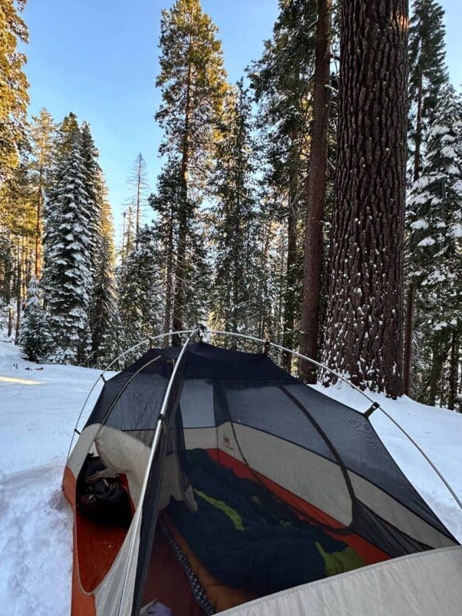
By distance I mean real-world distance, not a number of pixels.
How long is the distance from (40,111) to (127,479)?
28.8 meters

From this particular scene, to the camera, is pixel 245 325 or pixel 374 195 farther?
pixel 245 325

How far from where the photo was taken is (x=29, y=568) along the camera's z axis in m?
2.25

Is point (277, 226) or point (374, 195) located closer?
point (374, 195)

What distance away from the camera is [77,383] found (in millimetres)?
8208

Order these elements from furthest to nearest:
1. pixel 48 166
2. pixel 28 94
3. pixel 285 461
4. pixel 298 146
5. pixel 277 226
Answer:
pixel 48 166 > pixel 277 226 > pixel 28 94 > pixel 298 146 > pixel 285 461

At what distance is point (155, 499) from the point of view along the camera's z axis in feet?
5.01

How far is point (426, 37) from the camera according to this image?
1539 centimetres

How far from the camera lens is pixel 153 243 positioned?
47.1 ft

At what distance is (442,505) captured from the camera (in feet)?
9.90

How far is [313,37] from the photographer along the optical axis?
344 inches

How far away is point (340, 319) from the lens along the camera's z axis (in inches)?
190

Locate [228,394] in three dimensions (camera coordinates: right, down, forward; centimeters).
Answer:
(-2, 61, 256)

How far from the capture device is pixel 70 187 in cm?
1585

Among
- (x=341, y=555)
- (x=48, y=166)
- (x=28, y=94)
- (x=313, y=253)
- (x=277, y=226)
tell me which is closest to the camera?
(x=341, y=555)

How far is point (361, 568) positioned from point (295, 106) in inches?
391

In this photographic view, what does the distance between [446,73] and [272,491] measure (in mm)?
18481

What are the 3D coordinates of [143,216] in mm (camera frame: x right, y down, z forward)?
(-6570, -6566, 28458)

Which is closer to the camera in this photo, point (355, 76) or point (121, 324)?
point (355, 76)

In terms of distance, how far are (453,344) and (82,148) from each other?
625 inches

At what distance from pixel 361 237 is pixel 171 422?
3.73 m

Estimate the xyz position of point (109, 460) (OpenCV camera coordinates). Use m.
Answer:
(-1.00, 1.26, 2.90)

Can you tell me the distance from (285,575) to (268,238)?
15.2 meters
